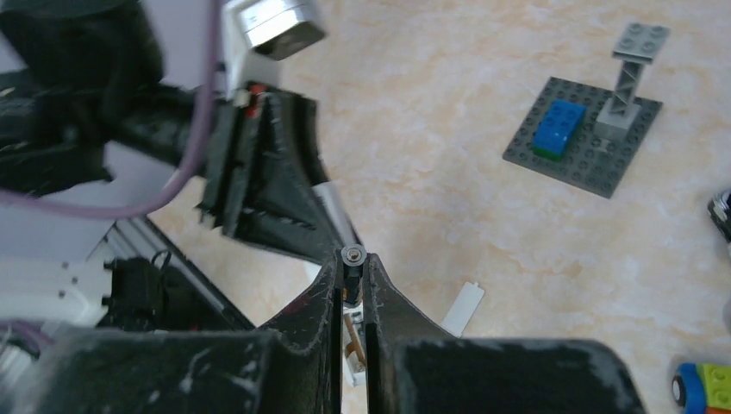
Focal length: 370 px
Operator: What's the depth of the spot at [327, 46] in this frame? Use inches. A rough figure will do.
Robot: It's roughly 27 inches from the lens.
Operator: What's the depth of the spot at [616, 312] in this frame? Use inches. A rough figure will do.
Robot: It's roughly 14 inches from the lens.
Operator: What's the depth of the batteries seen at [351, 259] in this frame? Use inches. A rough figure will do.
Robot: It's roughly 5 inches from the lens.
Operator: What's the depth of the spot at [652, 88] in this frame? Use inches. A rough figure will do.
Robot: It's roughly 17 inches from the lens.
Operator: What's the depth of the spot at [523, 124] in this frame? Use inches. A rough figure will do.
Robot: It's roughly 19 inches from the lens.
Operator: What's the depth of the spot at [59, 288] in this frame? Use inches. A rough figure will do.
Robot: It's roughly 16 inches from the lens.
